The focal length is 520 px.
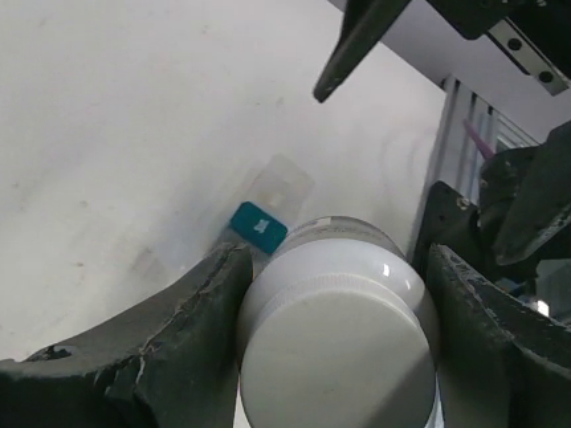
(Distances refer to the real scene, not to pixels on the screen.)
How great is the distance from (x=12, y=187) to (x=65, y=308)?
83 millimetres

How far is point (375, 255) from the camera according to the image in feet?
0.381

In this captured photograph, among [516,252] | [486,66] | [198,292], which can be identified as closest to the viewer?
[198,292]

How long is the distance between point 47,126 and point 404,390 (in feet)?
1.082

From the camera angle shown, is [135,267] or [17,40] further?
[17,40]

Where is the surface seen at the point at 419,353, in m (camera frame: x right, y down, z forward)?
(0.026, 0.027, 0.099)

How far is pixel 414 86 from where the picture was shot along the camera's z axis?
60.0cm

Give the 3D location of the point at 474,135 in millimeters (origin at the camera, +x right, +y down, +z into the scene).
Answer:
(233, -96, 616)

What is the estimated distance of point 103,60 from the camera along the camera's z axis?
0.409 m

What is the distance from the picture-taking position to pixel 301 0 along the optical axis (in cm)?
57.3

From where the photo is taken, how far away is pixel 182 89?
0.430 metres

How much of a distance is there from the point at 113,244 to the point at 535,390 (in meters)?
0.311

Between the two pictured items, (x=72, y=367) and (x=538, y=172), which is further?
(x=538, y=172)

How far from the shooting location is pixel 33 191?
0.335m

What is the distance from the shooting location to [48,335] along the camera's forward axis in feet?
0.984

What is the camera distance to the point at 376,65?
1.917 ft

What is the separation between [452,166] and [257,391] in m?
0.500

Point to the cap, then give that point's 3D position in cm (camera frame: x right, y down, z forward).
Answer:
(337, 382), at (1.0, 3.3, 10.1)
